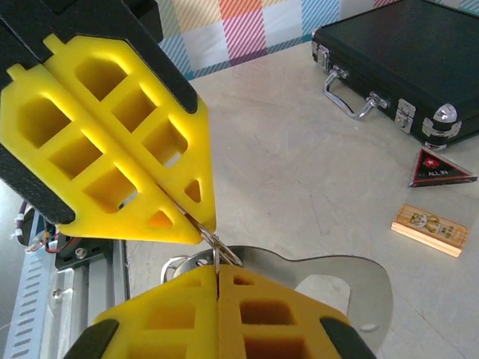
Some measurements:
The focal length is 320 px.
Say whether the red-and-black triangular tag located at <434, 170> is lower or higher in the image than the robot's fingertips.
higher
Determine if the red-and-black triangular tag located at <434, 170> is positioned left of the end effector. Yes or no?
no
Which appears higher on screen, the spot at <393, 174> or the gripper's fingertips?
the spot at <393, 174>
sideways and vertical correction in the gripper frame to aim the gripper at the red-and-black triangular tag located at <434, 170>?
right: 25.2cm; down: 9.6cm
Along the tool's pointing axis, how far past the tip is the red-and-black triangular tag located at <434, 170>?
about 25.9cm
